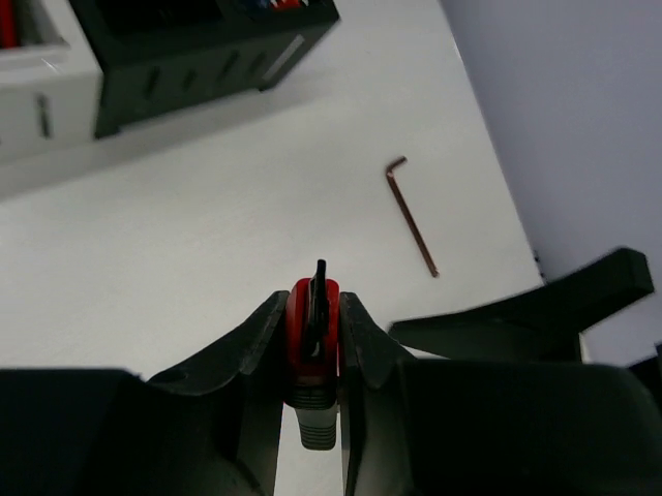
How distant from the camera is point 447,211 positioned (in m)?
0.560

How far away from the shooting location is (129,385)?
3.5 cm

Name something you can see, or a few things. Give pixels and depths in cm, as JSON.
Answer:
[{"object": "black box", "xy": [198, 57], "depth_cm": 26.9}, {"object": "white box", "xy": [26, 109], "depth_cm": 23.5}]

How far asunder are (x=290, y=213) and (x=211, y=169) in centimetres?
9.1

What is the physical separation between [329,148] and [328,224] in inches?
3.52

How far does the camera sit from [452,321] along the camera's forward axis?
0.210 meters

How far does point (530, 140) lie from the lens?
63.2 centimetres

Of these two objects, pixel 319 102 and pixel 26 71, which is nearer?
pixel 26 71

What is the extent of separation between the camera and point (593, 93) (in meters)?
0.545

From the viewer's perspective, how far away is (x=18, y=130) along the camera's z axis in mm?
257

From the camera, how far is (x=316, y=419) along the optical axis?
0.114m

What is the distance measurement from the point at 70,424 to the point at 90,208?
0.351 m

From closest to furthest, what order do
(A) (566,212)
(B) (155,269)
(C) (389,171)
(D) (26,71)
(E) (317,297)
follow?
(E) (317,297) → (D) (26,71) → (B) (155,269) → (C) (389,171) → (A) (566,212)

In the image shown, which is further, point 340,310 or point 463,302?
point 463,302

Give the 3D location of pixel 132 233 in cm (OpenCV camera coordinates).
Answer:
(-16.7, -1.8, 34.5)

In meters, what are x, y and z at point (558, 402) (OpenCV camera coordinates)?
(0.018, 0.012, 0.032)

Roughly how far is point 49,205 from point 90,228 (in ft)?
0.110

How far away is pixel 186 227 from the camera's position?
370mm
